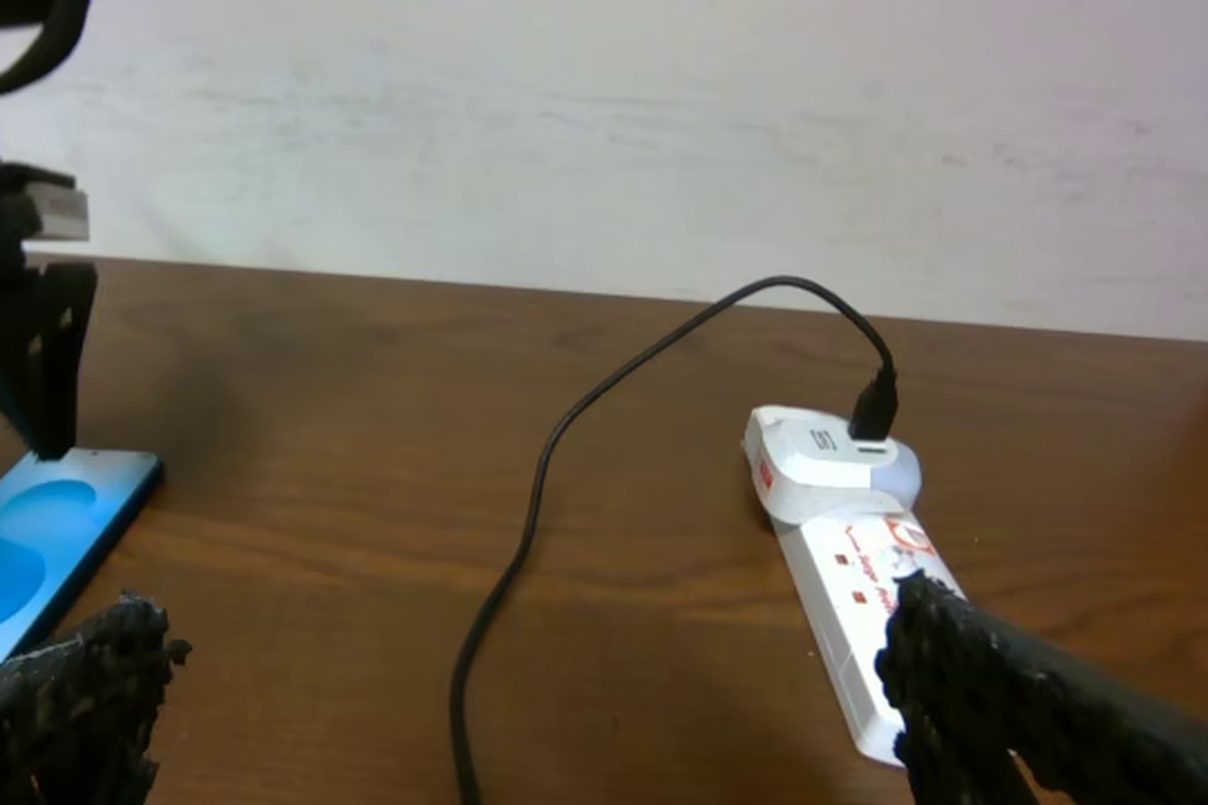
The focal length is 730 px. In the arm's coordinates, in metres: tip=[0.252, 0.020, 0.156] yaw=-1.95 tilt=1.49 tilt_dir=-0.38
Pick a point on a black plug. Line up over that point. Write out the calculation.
Black plug: at (878, 403)
Going straight down, the gripper lands: below the image
Error right in the image ≈ 0.169 m
Error up in the image ≈ 0.220 m
Image right, in the arm's axes = (cos(yaw), sin(yaw)) = (cos(-1.95), sin(-1.95)) = (-0.370, -0.929)
Image up, in the arm's axes = (-sin(yaw), cos(yaw)) = (0.929, -0.370)
Move = error right × image right + error up × image up = 0.169 × (-0.370, -0.929) + 0.220 × (0.929, -0.370) = (0.142, -0.238) m
Goal = tip + move = (0.252, 0.020) + (0.142, -0.238) = (0.394, -0.218) m
Length of the move = √(0.142² + (-0.238)²) = 0.277 m
Already lined up (within 0.02 m)? 0.277 ≥ 0.02, so no
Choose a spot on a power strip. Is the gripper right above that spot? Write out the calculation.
Power strip: at (837, 484)
Going straight down, the gripper lands: below the image
Error right in the image ≈ 0.149 m
Error up in the image ≈ 0.198 m
Image right, in the arm's axes = (cos(yaw), sin(yaw)) = (cos(-1.95), sin(-1.95)) = (-0.370, -0.929)
Image up, in the arm's axes = (-sin(yaw), cos(yaw)) = (0.929, -0.370)
Move = error right × image right + error up × image up = 0.149 × (-0.370, -0.929) + 0.198 × (0.929, -0.370) = (0.129, -0.212) m
Goal = tip + move = (0.252, 0.020) + (0.129, -0.212) = (0.381, -0.192) m
Length of the move = √(0.129² + (-0.212)²) = 0.248 m
Lined up (within 0.02 m)? 0.248 ≥ 0.02, so no
